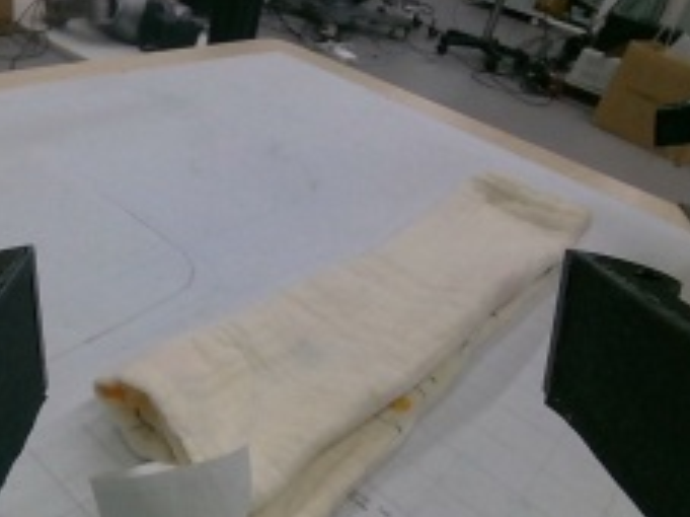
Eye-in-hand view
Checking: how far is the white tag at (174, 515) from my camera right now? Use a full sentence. The depth of the white tag at (174, 515) is 167 mm.
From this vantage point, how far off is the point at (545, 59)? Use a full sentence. From the lens, the point at (545, 59) is about 3573 mm away.
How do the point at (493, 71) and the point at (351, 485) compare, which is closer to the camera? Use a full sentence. Looking at the point at (493, 71) and the point at (351, 485), what sits nearer the lens is the point at (351, 485).
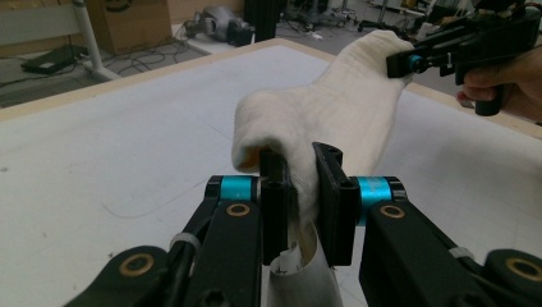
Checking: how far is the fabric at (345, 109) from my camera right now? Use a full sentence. The depth of the fabric at (345, 109) is 209 mm.
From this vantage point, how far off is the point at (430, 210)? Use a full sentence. From the lens, the point at (430, 210) is about 267 mm away.
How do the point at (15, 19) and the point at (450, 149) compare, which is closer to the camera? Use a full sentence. Looking at the point at (15, 19) and the point at (450, 149), what sits nearer the lens is the point at (450, 149).
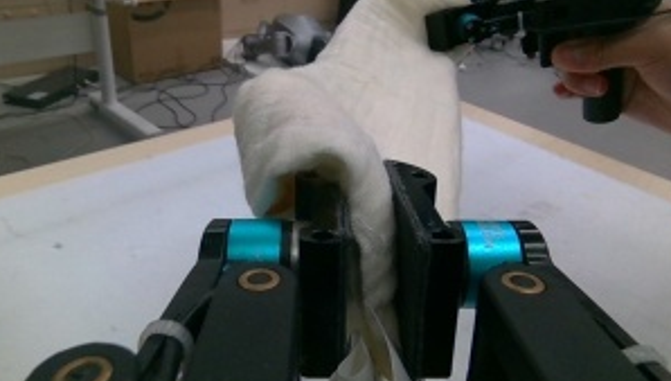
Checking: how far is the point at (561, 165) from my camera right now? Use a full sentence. The depth of the point at (561, 165) is 576 mm.
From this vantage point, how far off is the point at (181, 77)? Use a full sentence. From the lens, the point at (181, 77) is about 2466 mm away.
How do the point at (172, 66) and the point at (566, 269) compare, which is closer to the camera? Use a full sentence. Looking at the point at (172, 66) and the point at (566, 269), what sits nearer the lens is the point at (566, 269).
